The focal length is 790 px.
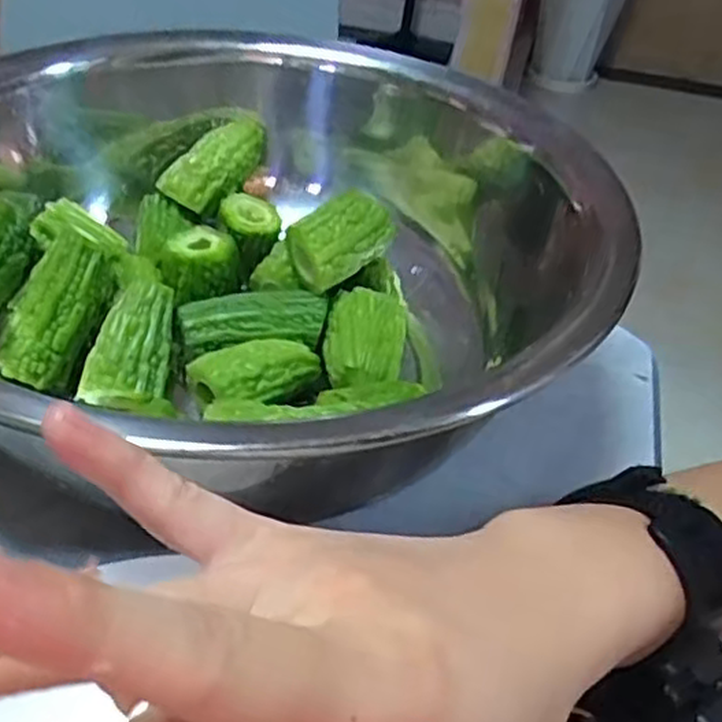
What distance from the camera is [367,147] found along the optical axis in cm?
50.6

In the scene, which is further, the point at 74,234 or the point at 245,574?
the point at 74,234

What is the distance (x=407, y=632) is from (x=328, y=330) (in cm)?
24.6

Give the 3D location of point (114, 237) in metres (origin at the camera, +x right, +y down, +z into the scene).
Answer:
(-0.125, -0.063, 0.394)

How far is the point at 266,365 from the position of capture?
1.127 ft

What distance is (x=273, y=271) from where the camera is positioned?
0.41 metres

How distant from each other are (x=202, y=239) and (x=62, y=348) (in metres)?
0.09

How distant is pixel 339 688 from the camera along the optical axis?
0.13 metres

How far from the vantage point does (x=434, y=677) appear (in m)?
0.14

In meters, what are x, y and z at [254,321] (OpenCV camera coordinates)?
(-0.051, -0.019, 0.376)

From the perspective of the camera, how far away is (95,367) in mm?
329

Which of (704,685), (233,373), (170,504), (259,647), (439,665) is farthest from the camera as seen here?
(233,373)

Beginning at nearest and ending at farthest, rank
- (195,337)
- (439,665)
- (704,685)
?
(439,665) → (704,685) → (195,337)

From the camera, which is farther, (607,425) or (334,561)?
(607,425)

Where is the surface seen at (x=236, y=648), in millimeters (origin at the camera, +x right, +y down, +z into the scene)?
(-19, 44, 119)

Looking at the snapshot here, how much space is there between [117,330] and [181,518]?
18.7cm

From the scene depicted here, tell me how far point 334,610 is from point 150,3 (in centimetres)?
140.1

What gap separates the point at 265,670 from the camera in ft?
0.39

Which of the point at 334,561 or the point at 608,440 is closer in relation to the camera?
the point at 334,561

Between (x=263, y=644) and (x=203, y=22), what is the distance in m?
1.40

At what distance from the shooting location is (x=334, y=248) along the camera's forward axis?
37.3 centimetres

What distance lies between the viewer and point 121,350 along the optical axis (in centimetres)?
32.9
